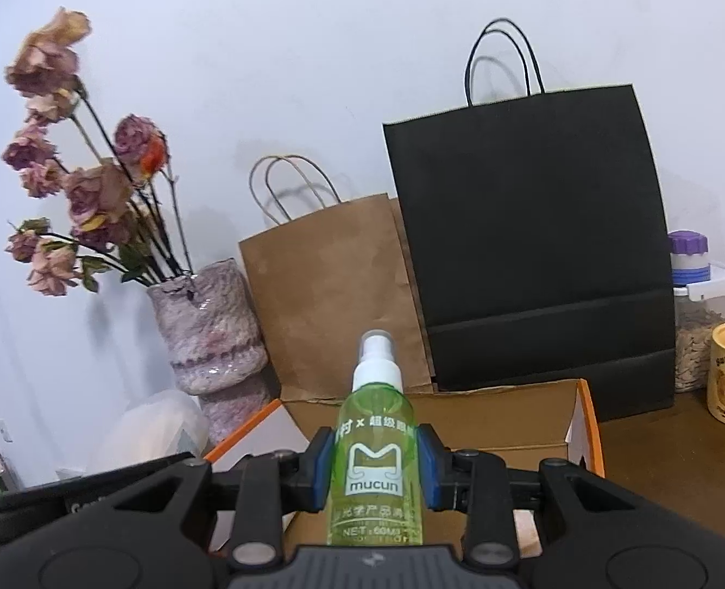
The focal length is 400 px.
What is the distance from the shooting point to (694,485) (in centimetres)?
20.9

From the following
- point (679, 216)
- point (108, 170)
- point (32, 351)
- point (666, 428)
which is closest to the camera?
point (666, 428)

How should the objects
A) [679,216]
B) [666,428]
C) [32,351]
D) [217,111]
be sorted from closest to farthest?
[666,428], [679,216], [217,111], [32,351]

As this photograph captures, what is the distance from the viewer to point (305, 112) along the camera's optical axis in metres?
0.481

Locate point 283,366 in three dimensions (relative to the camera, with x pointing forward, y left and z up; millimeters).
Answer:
(510, 103, -91)

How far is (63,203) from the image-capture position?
63.8cm

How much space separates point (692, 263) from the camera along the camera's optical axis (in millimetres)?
302

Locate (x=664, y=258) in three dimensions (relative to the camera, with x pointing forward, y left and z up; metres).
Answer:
(0.301, -0.281, 0.043)

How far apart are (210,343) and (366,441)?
15.04 inches

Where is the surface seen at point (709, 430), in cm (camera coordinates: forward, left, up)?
(25.7, -32.5, -11.6)

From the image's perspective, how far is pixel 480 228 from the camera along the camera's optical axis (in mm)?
355

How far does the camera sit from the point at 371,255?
440mm

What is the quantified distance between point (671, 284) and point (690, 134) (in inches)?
9.18

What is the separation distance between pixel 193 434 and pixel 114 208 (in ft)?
0.954

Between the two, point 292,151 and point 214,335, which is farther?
point 292,151

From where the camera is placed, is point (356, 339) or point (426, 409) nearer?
point (426, 409)

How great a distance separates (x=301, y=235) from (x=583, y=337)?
12.72 inches

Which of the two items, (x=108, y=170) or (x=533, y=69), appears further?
(x=533, y=69)

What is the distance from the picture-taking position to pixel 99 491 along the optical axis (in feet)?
0.401

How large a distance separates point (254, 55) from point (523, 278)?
45.5cm

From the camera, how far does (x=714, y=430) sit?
0.833ft

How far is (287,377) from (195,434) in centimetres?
29.7

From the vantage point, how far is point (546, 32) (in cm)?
37.7
